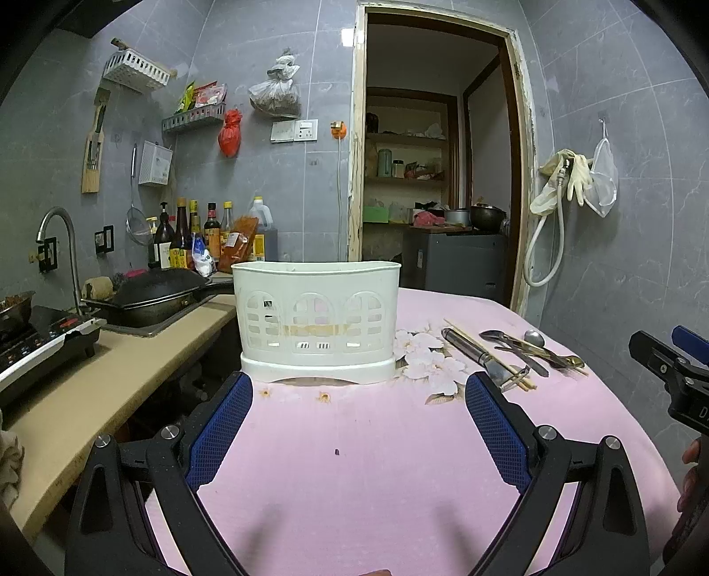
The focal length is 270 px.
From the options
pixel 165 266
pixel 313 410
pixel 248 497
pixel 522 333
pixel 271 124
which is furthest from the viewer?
pixel 271 124

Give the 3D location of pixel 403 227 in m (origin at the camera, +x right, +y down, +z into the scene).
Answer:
(0.387, -0.589, 2.154)

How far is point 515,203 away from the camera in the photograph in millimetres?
978

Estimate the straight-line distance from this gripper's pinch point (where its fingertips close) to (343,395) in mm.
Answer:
156

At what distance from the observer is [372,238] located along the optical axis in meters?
2.229

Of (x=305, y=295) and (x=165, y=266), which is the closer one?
(x=305, y=295)

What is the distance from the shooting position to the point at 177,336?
0.370 m

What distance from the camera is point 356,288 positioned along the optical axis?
27.0 centimetres

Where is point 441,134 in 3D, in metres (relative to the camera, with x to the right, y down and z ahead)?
(0.719, -1.386, 1.909)

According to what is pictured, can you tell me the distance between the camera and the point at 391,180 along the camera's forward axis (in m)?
2.073

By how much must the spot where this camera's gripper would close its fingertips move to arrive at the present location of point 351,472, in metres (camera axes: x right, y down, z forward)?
(-0.003, 0.094, 0.042)

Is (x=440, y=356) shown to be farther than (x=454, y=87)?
No

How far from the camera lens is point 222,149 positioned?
0.785 metres

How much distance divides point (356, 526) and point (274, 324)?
0.676ft

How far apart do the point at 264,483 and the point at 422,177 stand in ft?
7.546

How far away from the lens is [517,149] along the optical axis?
2.906 feet

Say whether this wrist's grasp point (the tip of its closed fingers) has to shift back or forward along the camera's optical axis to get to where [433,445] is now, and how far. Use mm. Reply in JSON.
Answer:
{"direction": "forward", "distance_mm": 68}

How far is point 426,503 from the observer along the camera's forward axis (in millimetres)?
142

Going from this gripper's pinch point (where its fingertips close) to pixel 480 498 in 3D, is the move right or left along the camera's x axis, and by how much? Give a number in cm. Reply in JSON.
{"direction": "right", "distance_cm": 8.8}

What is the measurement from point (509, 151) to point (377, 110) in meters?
1.269

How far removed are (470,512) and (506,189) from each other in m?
1.607

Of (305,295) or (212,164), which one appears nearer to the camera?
(305,295)

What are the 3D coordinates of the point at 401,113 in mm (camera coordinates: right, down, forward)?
(392, -1603, 1928)

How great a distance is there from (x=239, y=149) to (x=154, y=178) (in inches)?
13.38

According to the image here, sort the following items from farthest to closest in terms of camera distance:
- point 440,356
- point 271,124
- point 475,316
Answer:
point 271,124 → point 475,316 → point 440,356

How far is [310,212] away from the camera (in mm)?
918

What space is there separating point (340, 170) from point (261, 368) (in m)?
0.795
